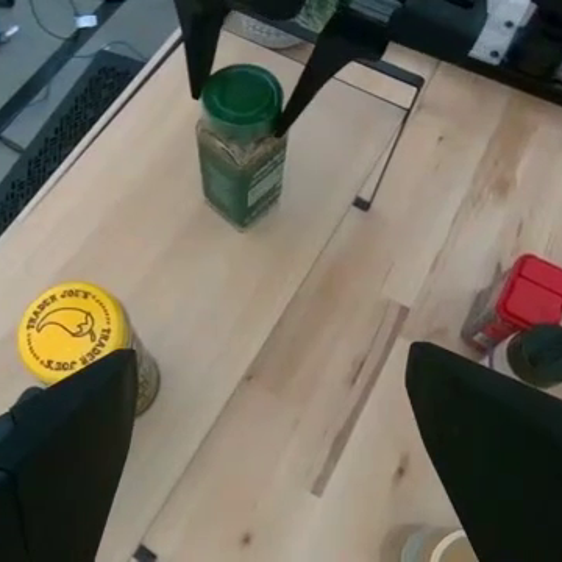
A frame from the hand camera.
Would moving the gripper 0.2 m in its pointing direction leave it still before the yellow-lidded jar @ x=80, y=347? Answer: No
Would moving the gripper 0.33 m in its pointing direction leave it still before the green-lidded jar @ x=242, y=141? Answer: No
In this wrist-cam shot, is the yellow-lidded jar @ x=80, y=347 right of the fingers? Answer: No
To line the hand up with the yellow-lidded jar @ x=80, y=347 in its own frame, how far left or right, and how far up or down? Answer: 0.074 m to the left and 0.044 m down
